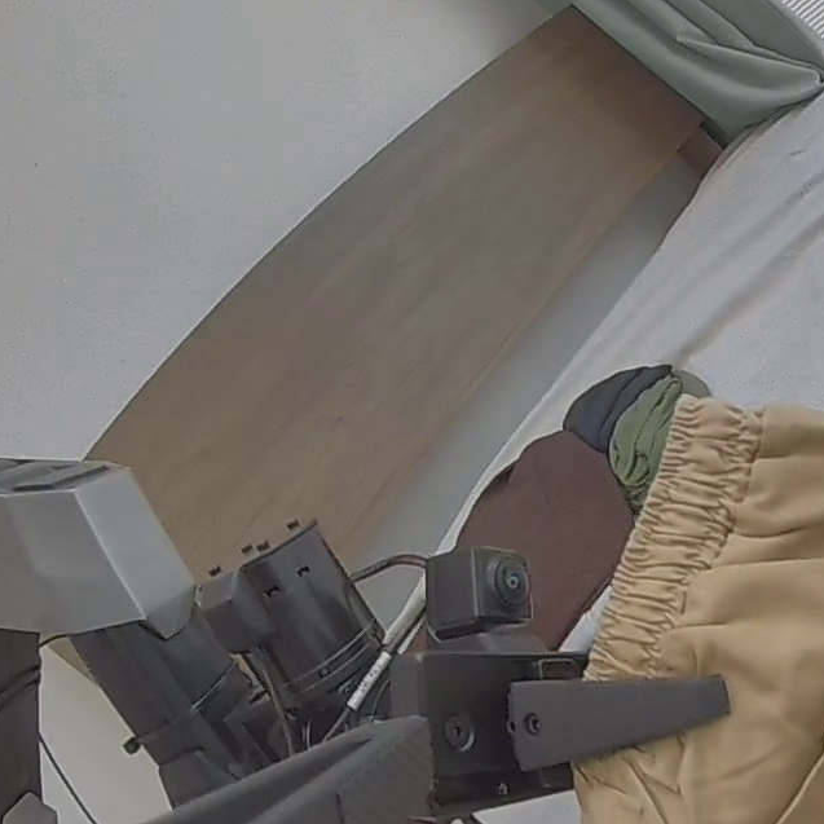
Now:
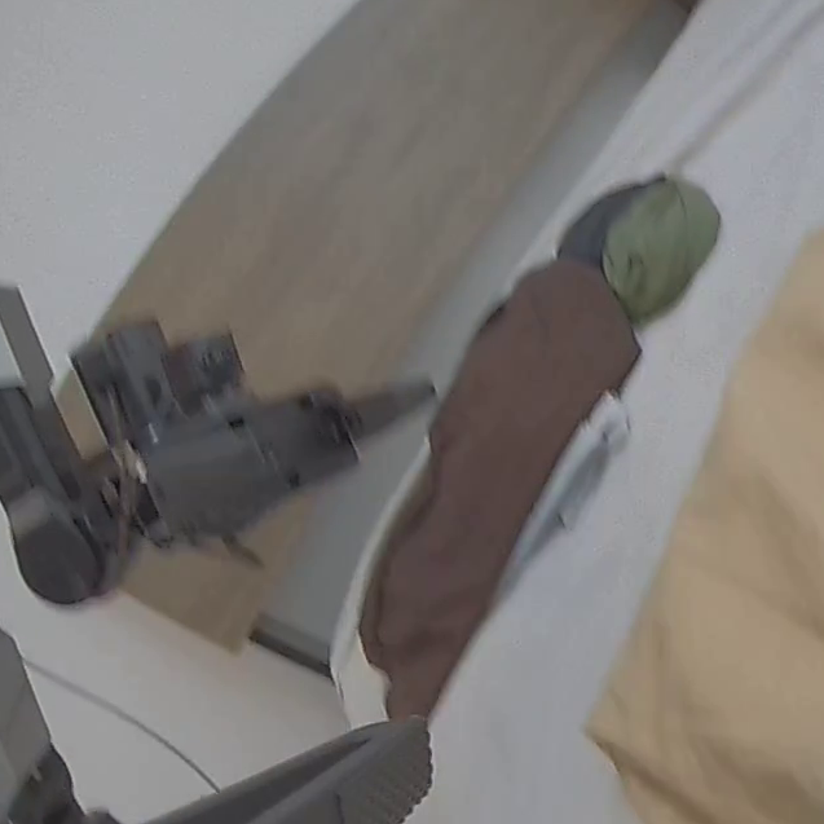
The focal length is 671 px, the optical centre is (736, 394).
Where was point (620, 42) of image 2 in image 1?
[634, 201]
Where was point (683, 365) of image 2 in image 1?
hidden
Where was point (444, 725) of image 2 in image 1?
out of view
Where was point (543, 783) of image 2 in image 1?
out of view
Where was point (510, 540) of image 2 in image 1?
hidden
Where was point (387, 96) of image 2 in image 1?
[410, 241]
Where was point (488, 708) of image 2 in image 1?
out of view
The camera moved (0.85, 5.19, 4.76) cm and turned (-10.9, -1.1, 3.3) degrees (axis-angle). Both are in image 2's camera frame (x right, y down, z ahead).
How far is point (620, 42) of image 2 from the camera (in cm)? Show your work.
Match in image 1: (634, 201)
Lens distortion: too large to triangulate
Estimated depth: about 116.2 cm
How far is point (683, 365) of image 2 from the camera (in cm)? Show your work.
Match in image 1: hidden, so can't triangulate
Estimated depth: about 42.1 cm
